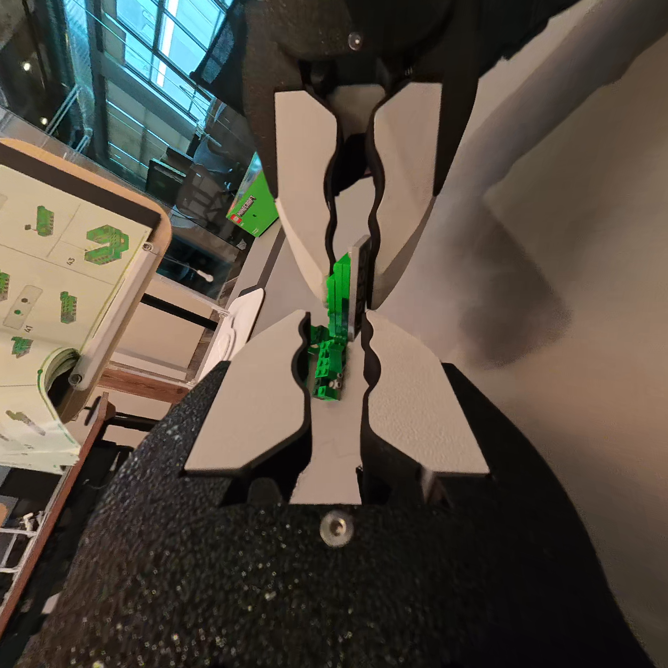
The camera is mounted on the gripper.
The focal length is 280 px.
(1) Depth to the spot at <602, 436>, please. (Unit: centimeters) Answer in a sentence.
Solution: From the viewpoint of this photo, the spot at <602, 436> is 10.6 cm away.
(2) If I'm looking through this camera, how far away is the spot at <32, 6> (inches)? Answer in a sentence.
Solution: The depth of the spot at <32, 6> is 124.7 in.
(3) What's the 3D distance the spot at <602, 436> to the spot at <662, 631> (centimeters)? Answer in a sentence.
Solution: From the spot at <602, 436> to the spot at <662, 631> it is 5.4 cm.
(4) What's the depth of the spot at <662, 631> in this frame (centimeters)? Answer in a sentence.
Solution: The camera sees the spot at <662, 631> at a depth of 8.2 cm.
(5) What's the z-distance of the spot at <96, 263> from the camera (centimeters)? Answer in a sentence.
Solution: In camera coordinates, the spot at <96, 263> has a depth of 37.2 cm.
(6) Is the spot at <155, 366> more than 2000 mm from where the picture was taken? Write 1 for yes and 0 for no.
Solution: 1
